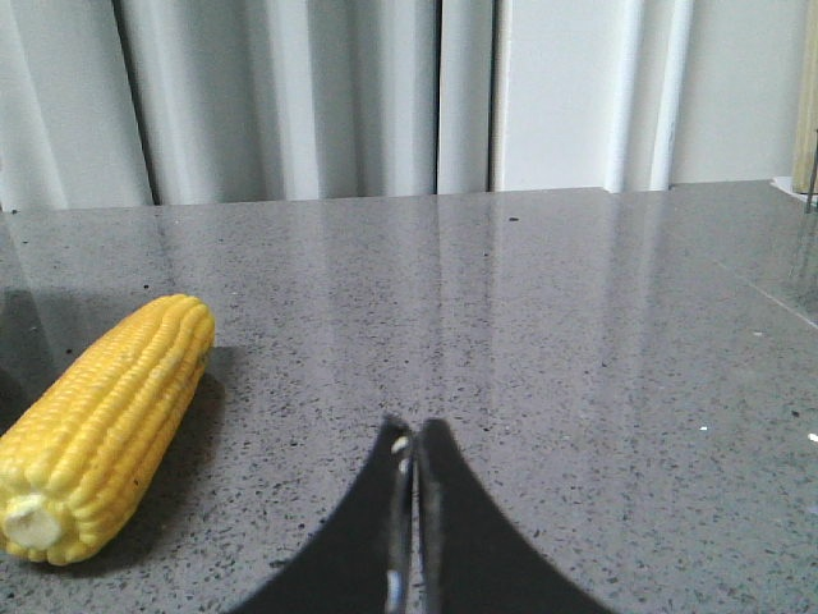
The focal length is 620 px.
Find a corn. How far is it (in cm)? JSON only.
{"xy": [81, 457], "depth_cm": 20.3}
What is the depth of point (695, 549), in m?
0.217
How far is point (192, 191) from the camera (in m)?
0.662
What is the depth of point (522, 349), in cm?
35.1
